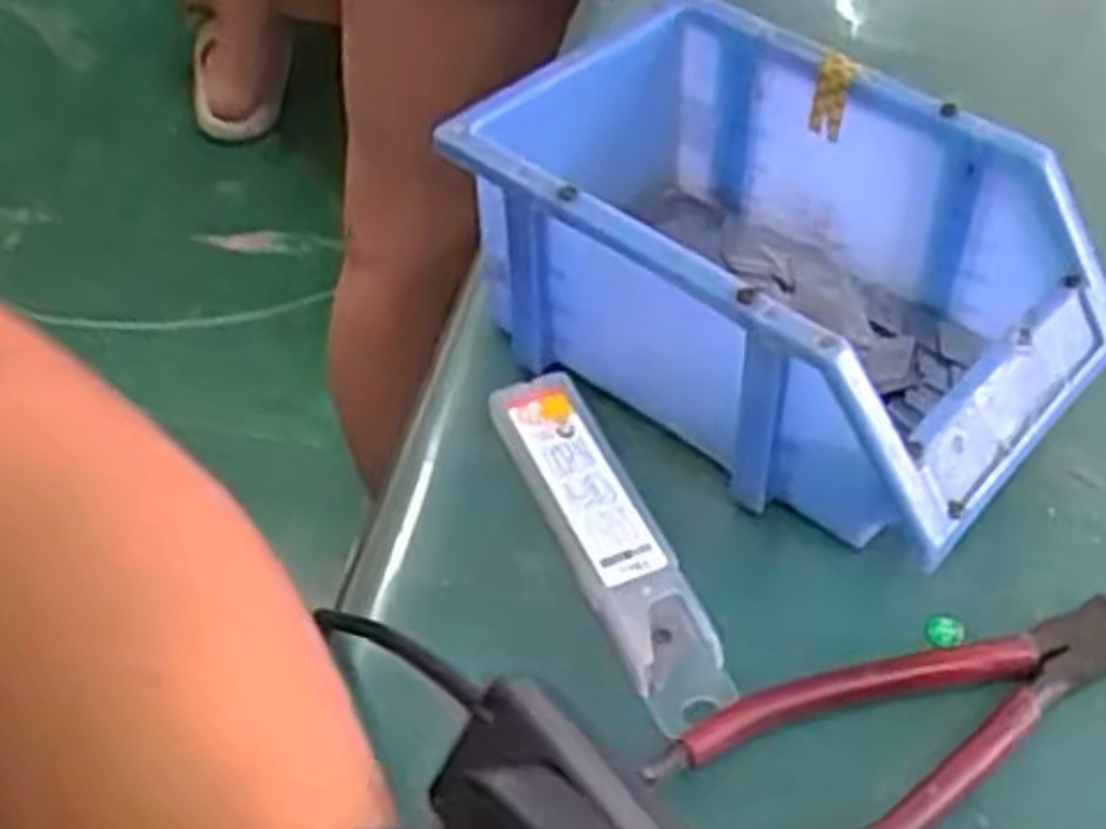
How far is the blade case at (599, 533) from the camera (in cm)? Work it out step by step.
Endpoints: (522, 381), (705, 718)
Real span ≈ 10.9 cm
Span in pixels = √((705 − 522)² + (718 − 381)²) = 383 px
Focal length ≈ 1350 px
Distance from the camera = focal length × real span / span in pixels = 1350 × 10.9 / 383 = 38.4 cm
